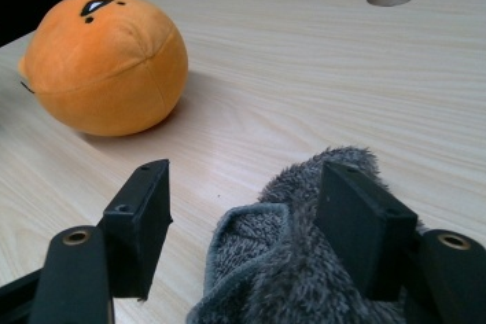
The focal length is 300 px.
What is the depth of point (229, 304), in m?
0.14
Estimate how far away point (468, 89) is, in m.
0.23
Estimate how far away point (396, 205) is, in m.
0.07
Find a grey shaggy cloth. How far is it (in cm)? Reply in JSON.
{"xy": [279, 279], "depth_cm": 12.9}
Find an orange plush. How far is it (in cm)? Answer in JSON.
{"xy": [103, 65], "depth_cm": 20.8}
